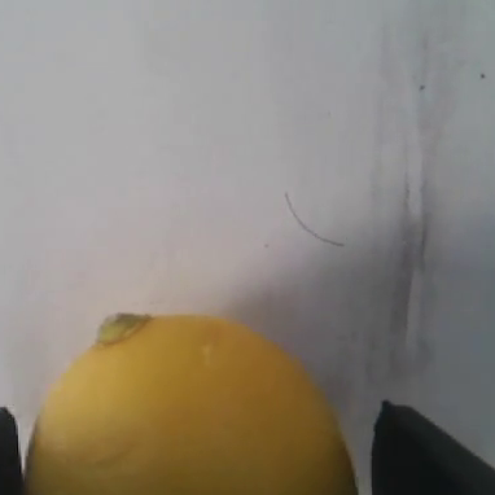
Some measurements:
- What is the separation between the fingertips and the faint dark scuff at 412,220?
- 6.9 centimeters.
